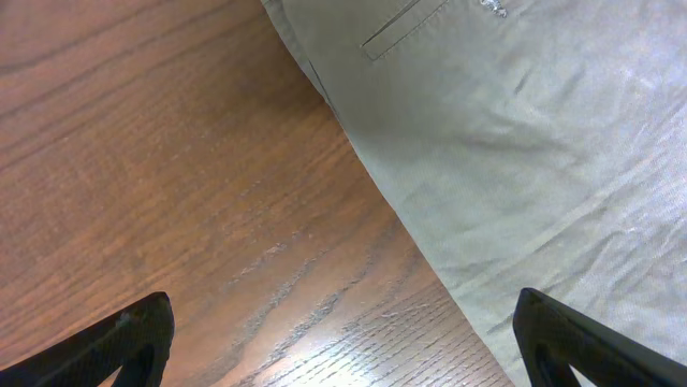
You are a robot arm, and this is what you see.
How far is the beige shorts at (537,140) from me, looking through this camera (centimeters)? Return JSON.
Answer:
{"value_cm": 18.5}
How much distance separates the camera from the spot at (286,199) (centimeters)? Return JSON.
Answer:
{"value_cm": 20.9}
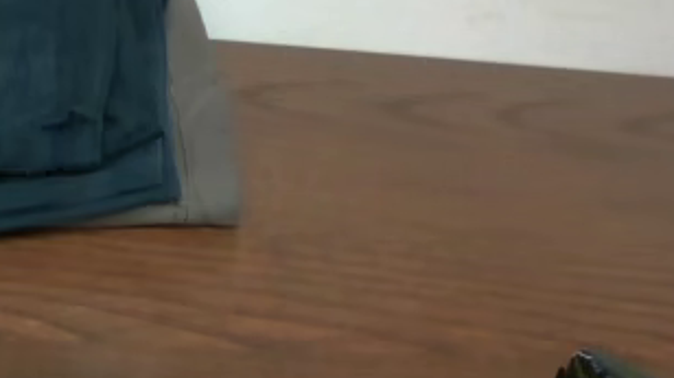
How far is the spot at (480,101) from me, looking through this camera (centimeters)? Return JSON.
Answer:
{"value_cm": 58.8}
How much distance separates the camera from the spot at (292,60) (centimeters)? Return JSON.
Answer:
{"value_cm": 59.2}
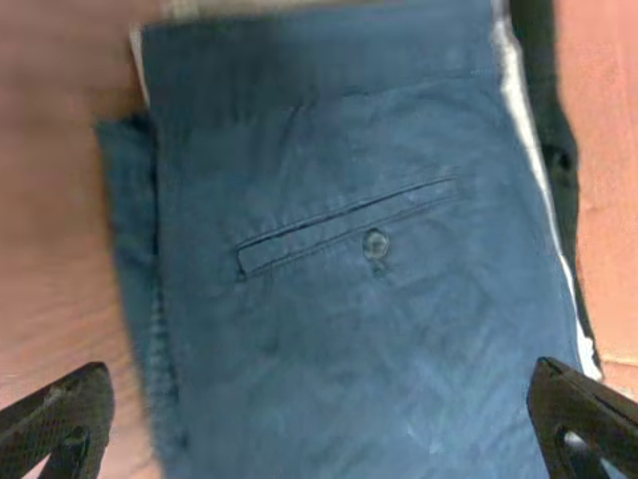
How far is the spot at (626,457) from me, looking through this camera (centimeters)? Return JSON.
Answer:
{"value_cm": 6.6}
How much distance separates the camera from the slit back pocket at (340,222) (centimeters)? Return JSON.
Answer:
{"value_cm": 21.7}
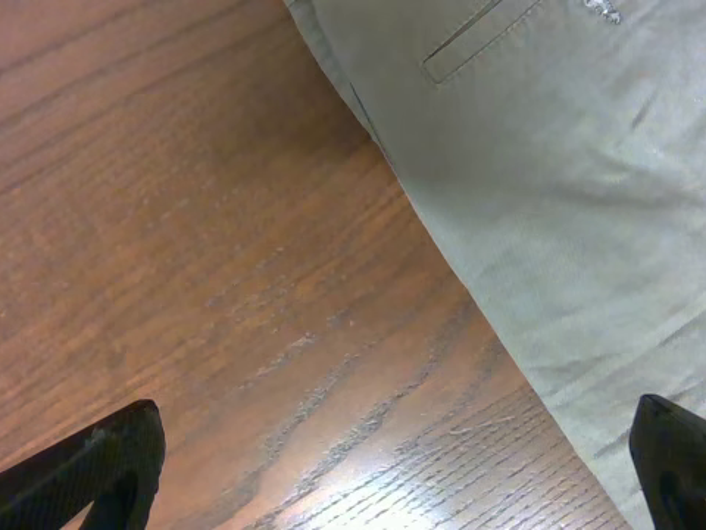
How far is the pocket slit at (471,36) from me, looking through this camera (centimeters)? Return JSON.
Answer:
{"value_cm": 18.5}
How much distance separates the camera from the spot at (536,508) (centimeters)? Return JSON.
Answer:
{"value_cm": 19.8}
